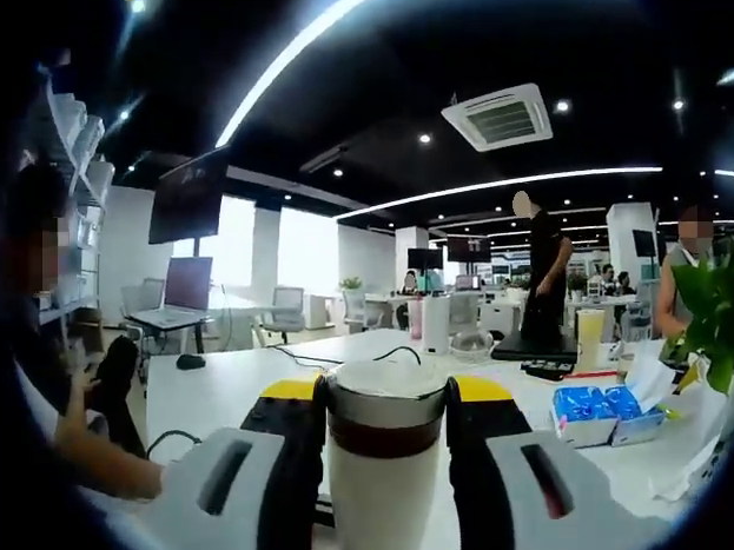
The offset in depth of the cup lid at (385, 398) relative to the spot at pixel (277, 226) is -483 centimeters.
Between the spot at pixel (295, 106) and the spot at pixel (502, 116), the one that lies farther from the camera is the spot at pixel (295, 106).
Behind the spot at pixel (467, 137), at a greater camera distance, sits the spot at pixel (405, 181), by 207 centimeters.
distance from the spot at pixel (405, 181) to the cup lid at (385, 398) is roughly 468 centimeters
